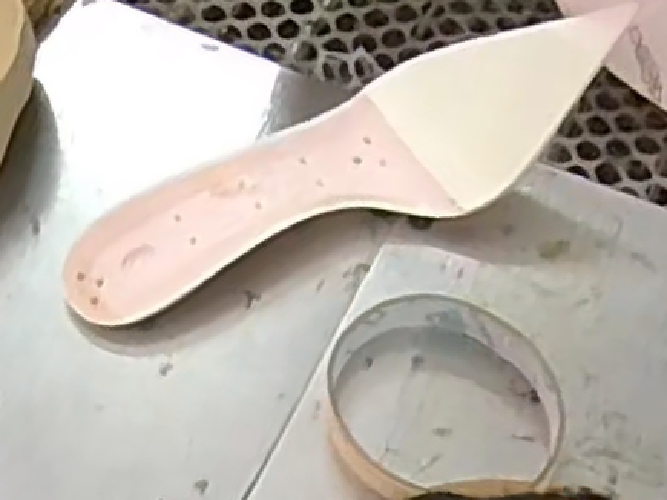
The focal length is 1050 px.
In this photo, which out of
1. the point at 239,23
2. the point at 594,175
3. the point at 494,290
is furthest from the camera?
the point at 239,23

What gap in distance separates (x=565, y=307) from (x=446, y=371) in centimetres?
5.3

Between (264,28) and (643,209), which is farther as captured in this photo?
(264,28)

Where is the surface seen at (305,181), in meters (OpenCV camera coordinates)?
(-0.011, -0.027, 0.415)

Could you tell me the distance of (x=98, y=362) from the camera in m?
0.390

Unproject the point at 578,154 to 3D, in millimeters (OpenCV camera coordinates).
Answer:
(107, -42, 456)

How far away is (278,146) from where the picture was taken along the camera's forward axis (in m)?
0.423

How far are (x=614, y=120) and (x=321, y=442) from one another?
0.202 metres

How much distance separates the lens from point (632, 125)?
466 millimetres

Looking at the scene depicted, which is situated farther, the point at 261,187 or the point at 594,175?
the point at 594,175

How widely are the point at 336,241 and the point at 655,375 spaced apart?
0.132 meters

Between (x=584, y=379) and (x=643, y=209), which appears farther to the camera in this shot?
(x=643, y=209)

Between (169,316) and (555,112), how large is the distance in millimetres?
164

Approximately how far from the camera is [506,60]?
404 mm

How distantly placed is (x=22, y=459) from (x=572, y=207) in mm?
231

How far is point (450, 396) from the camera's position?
0.385m

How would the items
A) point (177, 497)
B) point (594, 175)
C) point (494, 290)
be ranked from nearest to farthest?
1. point (177, 497)
2. point (494, 290)
3. point (594, 175)

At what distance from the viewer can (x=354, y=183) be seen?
1.366 feet

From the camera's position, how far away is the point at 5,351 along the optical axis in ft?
1.285

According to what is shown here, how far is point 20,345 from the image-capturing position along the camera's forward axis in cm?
39.3

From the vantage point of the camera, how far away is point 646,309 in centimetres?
40.1

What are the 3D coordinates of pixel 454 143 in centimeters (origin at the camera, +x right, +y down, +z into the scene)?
(4.8, -4.2, 41.3)

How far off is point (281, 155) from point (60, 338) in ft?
0.360
